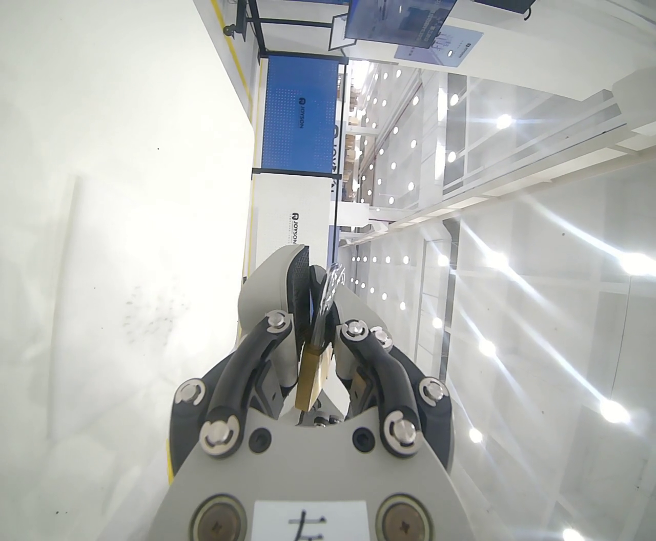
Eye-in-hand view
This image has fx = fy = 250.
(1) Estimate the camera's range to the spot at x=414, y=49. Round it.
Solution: 240 cm
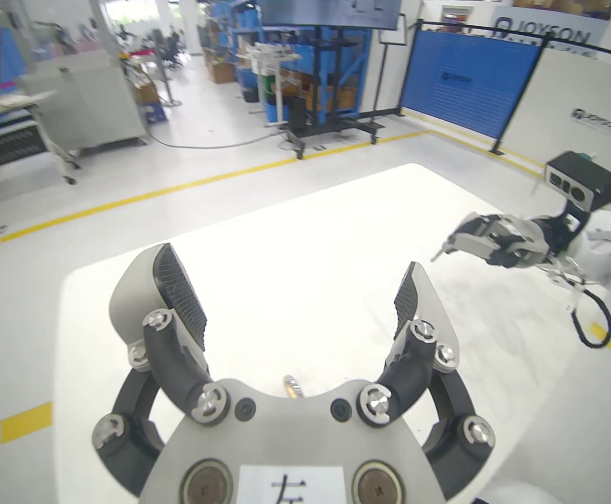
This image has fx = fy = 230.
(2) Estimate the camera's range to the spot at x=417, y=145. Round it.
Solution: 246 cm
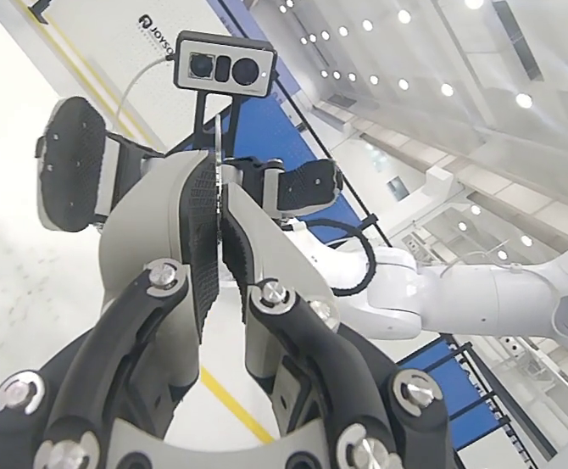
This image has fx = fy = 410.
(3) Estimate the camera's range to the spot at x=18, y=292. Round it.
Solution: 32 cm
